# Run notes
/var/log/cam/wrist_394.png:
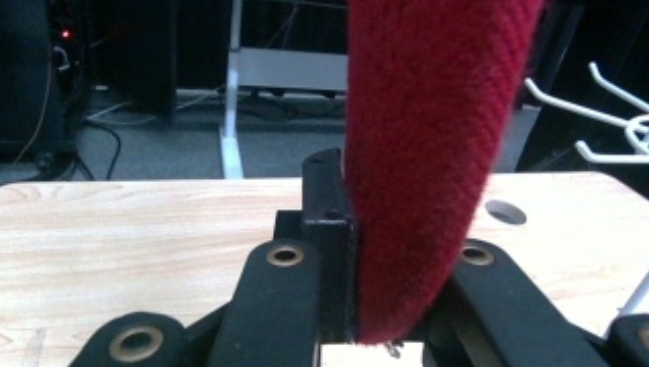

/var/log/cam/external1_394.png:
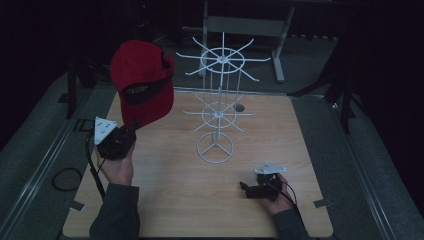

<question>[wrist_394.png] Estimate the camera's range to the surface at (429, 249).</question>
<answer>about 0.07 m</answer>
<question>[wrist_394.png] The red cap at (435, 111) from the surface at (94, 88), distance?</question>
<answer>about 2.14 m</answer>
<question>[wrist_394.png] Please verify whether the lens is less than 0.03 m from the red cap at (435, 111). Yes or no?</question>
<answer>no</answer>
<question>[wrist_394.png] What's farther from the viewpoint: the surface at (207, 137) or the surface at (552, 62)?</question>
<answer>the surface at (207, 137)</answer>
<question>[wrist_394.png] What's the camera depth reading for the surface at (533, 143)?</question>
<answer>about 1.62 m</answer>
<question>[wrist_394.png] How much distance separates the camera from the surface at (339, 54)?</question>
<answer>about 1.78 m</answer>
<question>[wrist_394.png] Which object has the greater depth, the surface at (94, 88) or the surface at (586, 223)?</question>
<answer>the surface at (94, 88)</answer>
